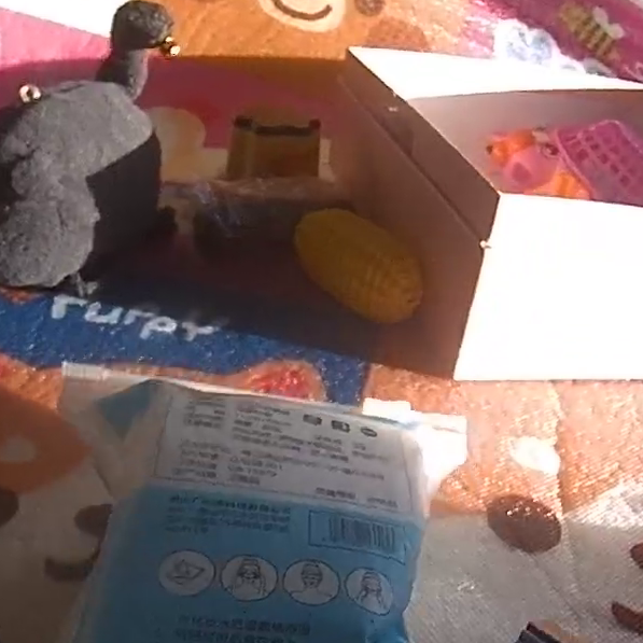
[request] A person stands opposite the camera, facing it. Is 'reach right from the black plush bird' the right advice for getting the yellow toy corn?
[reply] no
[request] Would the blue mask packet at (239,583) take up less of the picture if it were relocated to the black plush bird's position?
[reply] yes
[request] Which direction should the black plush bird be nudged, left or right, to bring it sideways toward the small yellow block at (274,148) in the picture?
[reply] right
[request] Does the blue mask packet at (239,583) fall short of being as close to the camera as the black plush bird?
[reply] no
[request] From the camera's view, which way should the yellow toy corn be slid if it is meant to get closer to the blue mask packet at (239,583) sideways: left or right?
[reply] left
